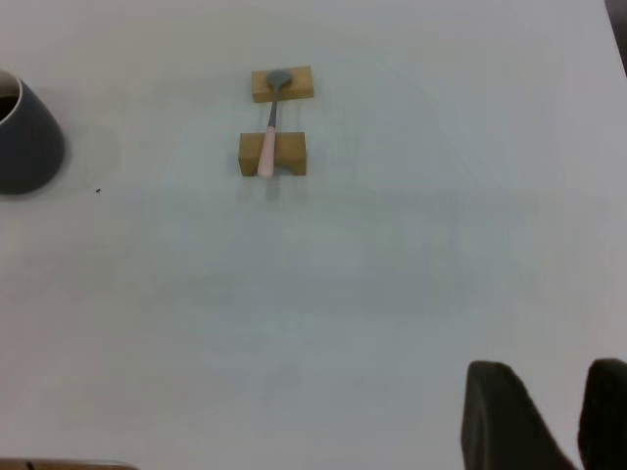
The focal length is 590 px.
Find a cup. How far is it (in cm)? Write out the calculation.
Pixel: (24, 137)
Endpoints: (32, 91), (32, 191)
Apparent span = 191 - 91 = 100 px
True span: about 8.8 cm
Depth = focal length * true span / apparent span = 590 * 8.8 / 100 = 51.9 cm
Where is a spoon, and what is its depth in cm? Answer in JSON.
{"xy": [267, 147], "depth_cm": 54.1}
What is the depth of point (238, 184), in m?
0.54
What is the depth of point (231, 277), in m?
0.50
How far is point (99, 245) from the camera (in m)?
0.52
